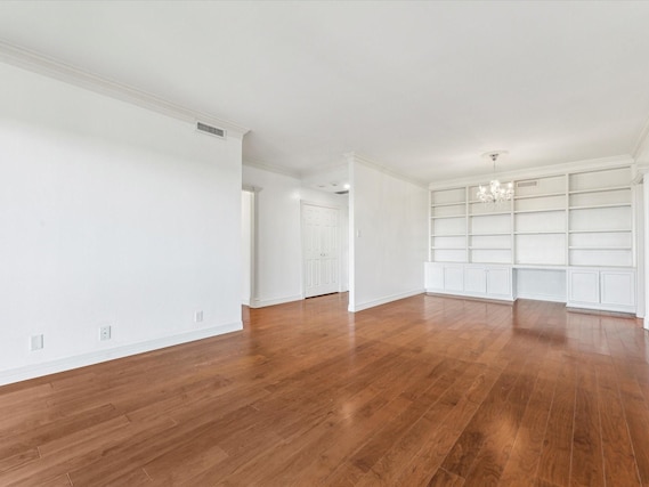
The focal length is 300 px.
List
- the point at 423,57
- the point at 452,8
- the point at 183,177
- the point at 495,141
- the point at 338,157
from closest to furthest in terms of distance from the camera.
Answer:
the point at 452,8 → the point at 423,57 → the point at 183,177 → the point at 495,141 → the point at 338,157

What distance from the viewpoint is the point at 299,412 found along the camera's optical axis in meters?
2.11

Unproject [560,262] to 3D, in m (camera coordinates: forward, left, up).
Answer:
(6.03, -4.77, -0.40)

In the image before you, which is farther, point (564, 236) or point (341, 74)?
point (564, 236)

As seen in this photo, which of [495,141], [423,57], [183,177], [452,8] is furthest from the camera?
[495,141]

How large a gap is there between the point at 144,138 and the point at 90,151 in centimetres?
52

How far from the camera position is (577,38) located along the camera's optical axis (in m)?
2.29

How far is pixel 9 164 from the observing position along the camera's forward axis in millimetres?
2546

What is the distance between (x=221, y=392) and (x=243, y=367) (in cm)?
48

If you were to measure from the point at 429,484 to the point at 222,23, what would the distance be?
312 centimetres

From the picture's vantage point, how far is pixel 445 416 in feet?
6.61

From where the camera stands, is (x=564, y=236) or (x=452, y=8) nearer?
(x=452, y=8)

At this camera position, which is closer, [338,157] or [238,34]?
[238,34]

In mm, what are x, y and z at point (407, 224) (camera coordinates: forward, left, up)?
(6831, -1894, 435)

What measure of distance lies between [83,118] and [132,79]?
59 cm

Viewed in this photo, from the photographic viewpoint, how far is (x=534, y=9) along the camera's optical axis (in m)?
2.03

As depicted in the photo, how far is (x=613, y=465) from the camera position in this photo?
5.05 ft

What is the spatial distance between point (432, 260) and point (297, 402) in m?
6.23

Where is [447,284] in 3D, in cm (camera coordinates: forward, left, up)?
(702, -289, -97)

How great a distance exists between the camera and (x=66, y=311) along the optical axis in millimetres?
2797

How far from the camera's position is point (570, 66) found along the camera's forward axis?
2.65 meters

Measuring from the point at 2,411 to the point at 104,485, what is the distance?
1.36 meters

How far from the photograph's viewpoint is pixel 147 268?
10.8 ft
